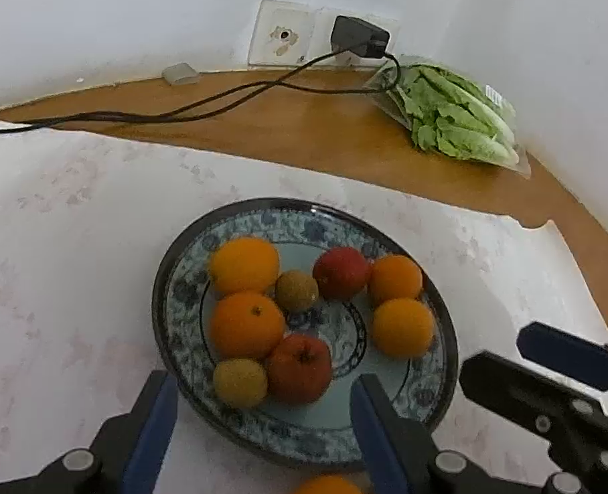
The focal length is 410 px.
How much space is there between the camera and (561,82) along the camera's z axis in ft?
1.783

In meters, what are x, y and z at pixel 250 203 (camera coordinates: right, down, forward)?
(-0.034, -0.028, 0.260)

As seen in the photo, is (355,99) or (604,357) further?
(355,99)

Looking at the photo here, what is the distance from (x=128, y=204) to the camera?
0.255 meters

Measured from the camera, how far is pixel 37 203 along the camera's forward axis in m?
0.228

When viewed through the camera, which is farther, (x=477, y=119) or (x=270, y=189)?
(x=477, y=119)

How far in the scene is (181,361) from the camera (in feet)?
0.583

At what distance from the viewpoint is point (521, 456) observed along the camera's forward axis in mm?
211

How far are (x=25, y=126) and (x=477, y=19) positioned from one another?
0.711m

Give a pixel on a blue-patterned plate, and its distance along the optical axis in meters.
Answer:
(419,395), 0.211 meters

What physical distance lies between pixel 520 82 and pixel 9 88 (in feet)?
2.390

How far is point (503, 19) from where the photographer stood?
0.577 metres

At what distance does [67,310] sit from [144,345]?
0.151ft

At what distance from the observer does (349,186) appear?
1.143 ft

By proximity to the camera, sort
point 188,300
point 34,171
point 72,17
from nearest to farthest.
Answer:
point 188,300 < point 34,171 < point 72,17

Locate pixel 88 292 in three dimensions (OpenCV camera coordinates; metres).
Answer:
(-0.115, 0.024, 0.198)

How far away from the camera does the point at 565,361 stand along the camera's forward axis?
15.6 cm

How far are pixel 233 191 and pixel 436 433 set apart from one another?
216 mm
